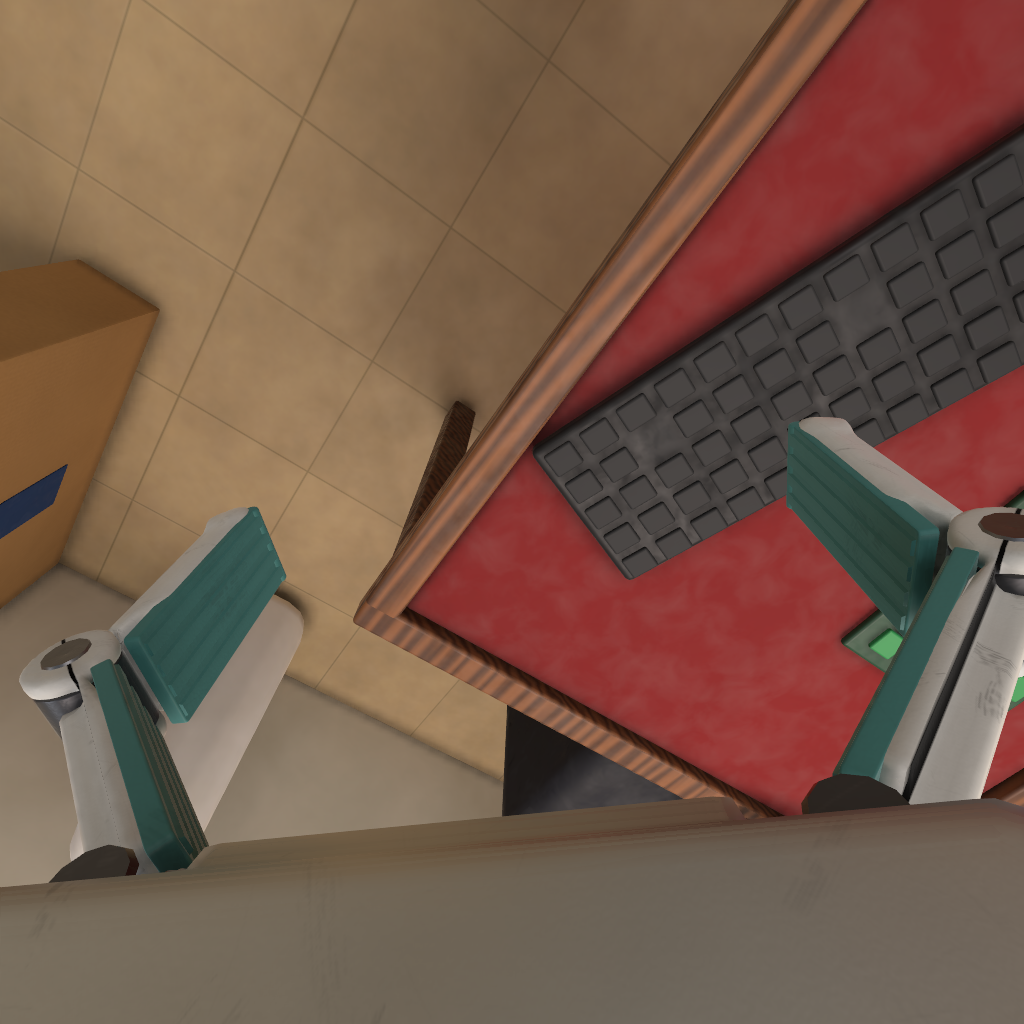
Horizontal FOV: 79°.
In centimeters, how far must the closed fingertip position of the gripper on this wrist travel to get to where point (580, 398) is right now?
48.7

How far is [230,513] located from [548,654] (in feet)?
2.20

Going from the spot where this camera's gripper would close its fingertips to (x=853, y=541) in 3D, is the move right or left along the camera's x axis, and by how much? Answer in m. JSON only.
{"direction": "right", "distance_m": 0.071}

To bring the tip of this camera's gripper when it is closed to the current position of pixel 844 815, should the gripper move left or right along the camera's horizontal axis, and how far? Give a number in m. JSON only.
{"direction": "right", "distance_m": 0.024}

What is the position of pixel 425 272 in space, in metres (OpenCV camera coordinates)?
(-0.180, -0.498, 1.285)

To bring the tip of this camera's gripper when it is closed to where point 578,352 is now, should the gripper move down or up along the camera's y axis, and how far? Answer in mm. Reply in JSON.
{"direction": "up", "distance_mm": 153}

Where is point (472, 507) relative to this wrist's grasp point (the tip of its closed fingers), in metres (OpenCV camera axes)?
(-0.045, -0.003, 0.509)

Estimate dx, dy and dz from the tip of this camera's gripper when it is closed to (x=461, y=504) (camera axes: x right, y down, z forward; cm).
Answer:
(-5.7, -0.6, 50.8)

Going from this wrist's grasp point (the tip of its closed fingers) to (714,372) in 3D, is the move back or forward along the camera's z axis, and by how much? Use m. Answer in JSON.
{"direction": "forward", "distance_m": 0.421}

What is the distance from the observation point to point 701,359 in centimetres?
58.8

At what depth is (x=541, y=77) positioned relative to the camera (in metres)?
1.12

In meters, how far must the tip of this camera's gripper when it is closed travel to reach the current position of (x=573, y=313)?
0.46

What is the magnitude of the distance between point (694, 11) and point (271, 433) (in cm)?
118.5

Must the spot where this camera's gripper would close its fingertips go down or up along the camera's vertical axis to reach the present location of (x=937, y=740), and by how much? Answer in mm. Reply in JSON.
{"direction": "down", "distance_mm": 31}

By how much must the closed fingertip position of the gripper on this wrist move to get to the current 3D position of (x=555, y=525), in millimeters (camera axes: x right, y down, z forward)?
(48, 18, 539)

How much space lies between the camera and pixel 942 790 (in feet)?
0.24

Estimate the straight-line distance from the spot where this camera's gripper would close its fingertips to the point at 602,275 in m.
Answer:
0.46

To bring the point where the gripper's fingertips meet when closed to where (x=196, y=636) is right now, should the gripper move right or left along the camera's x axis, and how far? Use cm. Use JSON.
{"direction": "left", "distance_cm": 7.4}

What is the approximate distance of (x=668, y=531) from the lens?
683mm

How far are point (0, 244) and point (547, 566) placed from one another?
4.527 ft
